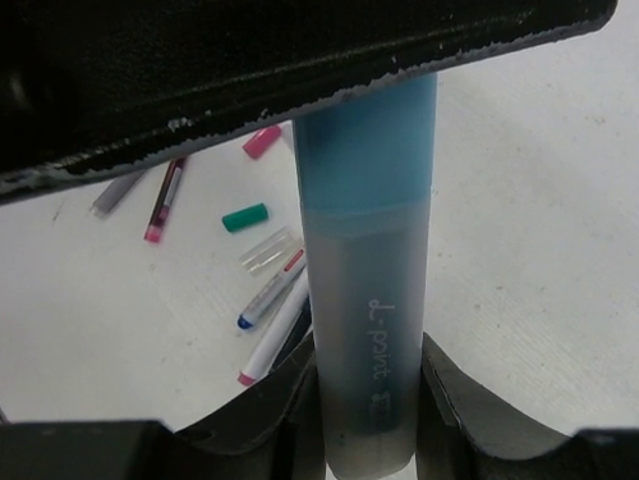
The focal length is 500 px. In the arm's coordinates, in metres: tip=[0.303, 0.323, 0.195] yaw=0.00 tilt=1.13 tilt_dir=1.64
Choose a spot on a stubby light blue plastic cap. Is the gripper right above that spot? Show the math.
Stubby light blue plastic cap: at (362, 149)
Where the gripper would land: (369, 319)
Error right in the image ≈ 0.011 m
Error up in the image ≈ 0.017 m
Image right, in the arm's axes = (cos(yaw), sin(yaw)) = (cos(0.00), sin(0.00)) = (1.000, 0.000)
Image up, in the arm's axes = (-sin(yaw), cos(yaw)) = (0.000, 1.000)
Move = error right · image right + error up · image up = 0.011 · (1.000, 0.000) + 0.017 · (0.000, 1.000) = (0.011, 0.017) m
New position = tip + move = (0.303, 0.323) + (0.011, 0.017) = (0.314, 0.340) m
Distance to move = √(0.011² + 0.017²) = 0.02025 m
Lined up (within 0.02 m)? 0.02025 ≥ 0.02, so no
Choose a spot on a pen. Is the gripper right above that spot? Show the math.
Pen: at (169, 187)
Where the gripper would land: (369, 319)
Error right in the image ≈ -0.177 m
Error up in the image ≈ 0.123 m
Image right, in the arm's axes = (cos(yaw), sin(yaw)) = (cos(0.00), sin(0.00)) = (1.000, 0.000)
Image up, in the arm's axes = (-sin(yaw), cos(yaw)) = (0.000, 1.000)
Move = error right · image right + error up · image up = -0.177 · (1.000, 0.000) + 0.123 · (0.000, 1.000) = (-0.177, 0.123) m
New position = tip + move = (0.303, 0.323) + (-0.177, 0.123) = (0.126, 0.446) m
Distance to move = √((-0.177)² + 0.123²) = 0.216 m
Lined up (within 0.02 m)? 0.216 ≥ 0.02, so no
